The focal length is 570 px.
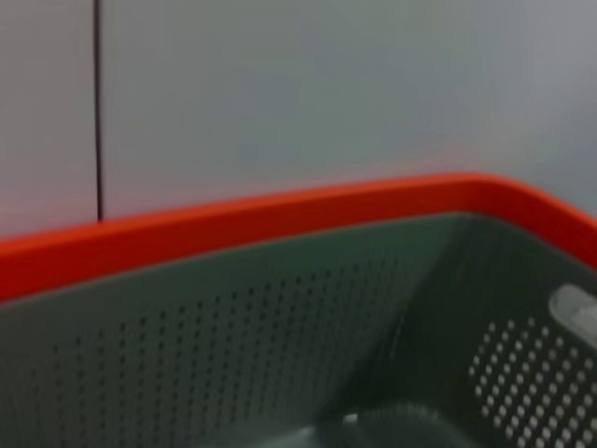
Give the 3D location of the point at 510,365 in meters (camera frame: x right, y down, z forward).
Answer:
(0.145, 0.091, 0.381)

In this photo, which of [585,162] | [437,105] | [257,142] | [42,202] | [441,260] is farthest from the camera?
[585,162]

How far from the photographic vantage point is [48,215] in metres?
0.240

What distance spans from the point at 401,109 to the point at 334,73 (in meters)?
0.055

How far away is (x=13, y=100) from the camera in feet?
0.686

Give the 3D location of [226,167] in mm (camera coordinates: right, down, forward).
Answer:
(-32, -29, 272)

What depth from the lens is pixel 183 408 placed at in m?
0.330

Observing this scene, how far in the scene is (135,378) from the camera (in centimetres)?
29.7

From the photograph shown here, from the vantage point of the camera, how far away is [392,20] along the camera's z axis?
0.276m

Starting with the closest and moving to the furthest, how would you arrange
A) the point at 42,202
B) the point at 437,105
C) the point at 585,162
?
1. the point at 42,202
2. the point at 437,105
3. the point at 585,162

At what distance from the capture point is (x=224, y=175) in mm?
274

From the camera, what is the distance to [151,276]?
268mm

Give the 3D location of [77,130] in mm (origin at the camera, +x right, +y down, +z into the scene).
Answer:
(-85, -39, 226)

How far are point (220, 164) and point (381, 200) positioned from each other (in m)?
0.103

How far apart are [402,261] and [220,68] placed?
0.590 ft

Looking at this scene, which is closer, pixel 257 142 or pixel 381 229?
pixel 257 142

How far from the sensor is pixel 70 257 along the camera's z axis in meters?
0.241

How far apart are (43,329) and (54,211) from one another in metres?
0.054

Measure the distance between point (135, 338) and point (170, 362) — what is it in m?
0.030

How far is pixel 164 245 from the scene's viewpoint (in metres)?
0.263

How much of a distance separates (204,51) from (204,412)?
0.212 m

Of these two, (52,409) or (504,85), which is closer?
(52,409)

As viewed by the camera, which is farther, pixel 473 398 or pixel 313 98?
pixel 473 398
